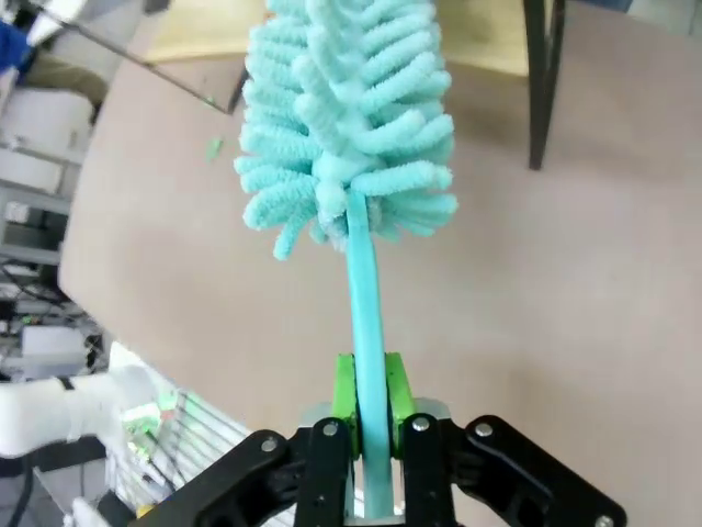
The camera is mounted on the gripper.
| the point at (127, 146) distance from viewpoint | 59.9 cm. |
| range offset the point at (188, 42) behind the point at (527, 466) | 22.4 cm. |
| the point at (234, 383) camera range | 45.9 cm. |
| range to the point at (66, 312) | 179.8 cm. |
